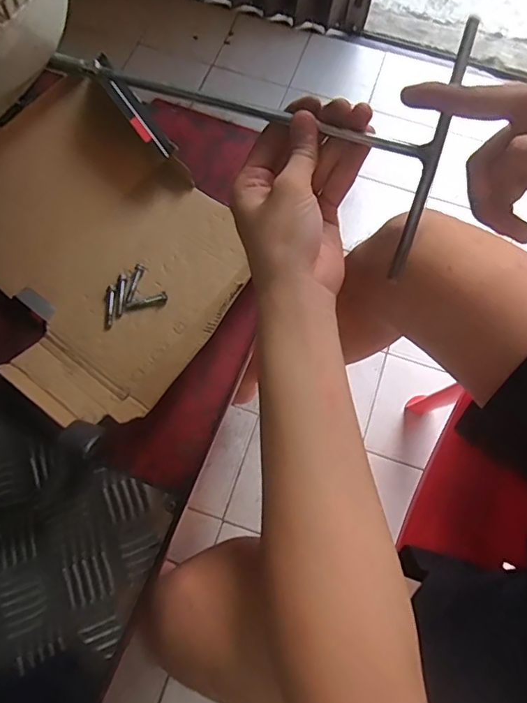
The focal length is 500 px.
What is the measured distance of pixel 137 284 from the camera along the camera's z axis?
1.611ft

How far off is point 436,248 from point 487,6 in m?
1.386

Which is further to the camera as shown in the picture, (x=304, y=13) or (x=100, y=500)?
(x=304, y=13)

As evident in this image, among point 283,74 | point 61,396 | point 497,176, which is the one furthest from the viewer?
point 283,74

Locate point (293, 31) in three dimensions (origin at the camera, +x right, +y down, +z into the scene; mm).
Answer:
(74, -785, 1229)

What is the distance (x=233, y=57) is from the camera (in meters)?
1.185

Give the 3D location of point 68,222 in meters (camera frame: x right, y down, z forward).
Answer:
(-0.187, -0.123, 0.480)

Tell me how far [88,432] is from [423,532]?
339 mm

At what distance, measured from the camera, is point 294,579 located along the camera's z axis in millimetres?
257

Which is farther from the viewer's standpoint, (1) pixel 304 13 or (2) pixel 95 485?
(1) pixel 304 13

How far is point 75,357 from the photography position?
0.463 metres

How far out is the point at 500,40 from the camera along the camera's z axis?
131.5 cm

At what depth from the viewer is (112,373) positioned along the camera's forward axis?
0.458m

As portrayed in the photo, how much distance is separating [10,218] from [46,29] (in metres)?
0.197

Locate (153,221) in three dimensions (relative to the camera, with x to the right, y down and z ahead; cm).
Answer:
(-11.2, -13.2, 51.2)

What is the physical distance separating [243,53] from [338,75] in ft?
0.773

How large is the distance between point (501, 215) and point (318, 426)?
0.165m

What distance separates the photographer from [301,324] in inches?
11.83

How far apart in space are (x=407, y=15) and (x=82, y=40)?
0.854 metres

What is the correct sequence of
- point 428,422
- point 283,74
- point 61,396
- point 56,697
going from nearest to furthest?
1. point 56,697
2. point 61,396
3. point 428,422
4. point 283,74

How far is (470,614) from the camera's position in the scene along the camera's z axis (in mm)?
396

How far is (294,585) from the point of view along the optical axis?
10.06 inches

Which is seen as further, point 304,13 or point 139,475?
point 304,13
